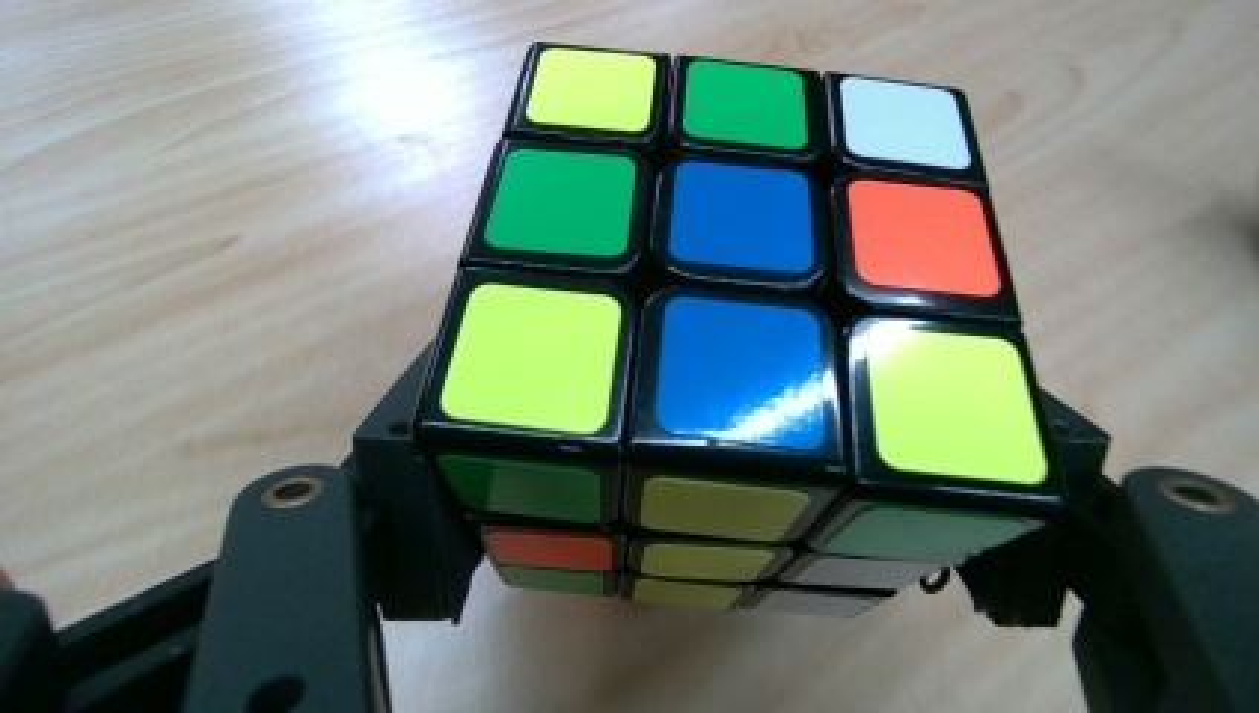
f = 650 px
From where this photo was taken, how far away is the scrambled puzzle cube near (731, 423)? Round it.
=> 0.06 metres.
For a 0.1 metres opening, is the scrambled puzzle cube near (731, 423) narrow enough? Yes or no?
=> Yes.
